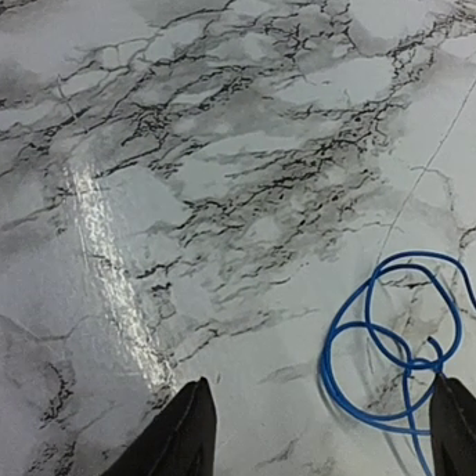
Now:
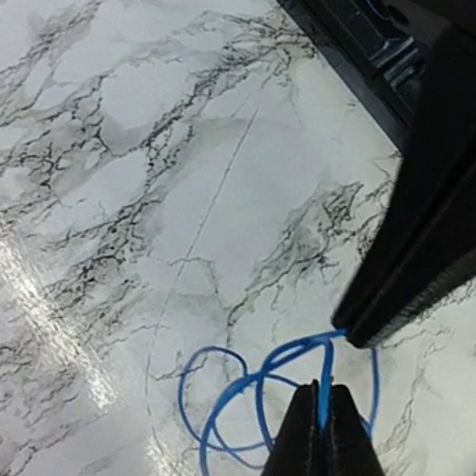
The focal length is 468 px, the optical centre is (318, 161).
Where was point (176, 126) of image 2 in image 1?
[419, 49]
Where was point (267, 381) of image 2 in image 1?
out of view
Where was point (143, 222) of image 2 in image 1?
[387, 120]
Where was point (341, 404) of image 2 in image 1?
on the gripper
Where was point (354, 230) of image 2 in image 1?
out of view
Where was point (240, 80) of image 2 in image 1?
[471, 32]
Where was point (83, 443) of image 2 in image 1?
[281, 339]
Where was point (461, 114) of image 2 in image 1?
moved
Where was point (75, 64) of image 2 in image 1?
out of view
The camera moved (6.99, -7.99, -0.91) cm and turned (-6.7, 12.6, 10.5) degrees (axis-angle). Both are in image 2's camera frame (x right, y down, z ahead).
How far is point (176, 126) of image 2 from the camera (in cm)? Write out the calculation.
Same point in image 1: (419, 49)
Lens distortion: too large to triangulate
Depth: about 27.0 cm
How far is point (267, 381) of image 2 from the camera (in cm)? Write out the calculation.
Same point in image 1: out of view, so can't triangulate
Depth: about 22.9 cm
